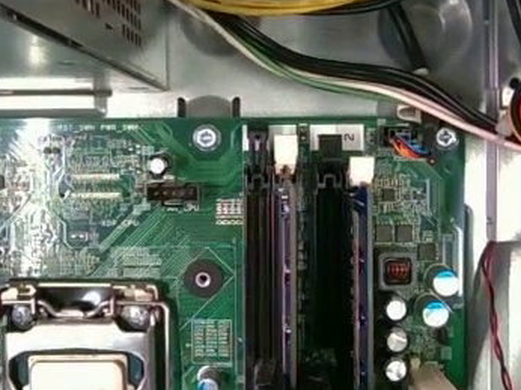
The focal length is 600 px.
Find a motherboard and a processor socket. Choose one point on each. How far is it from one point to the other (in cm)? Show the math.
Motherboard: at (11, 294), depth ≈ 18.1 cm
Processor socket: at (85, 345), depth ≈ 17.9 cm
Gap across the image ≈ 2.8 cm
Depth gap = 18.1 − 17.9 = 0.2 cm
Total distance = √(gap across the image² + depth gap²) = √(2.8² + 0.2²) = 2.8 cm
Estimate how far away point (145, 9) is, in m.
0.158
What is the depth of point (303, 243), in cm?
17.2
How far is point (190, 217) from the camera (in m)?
0.182
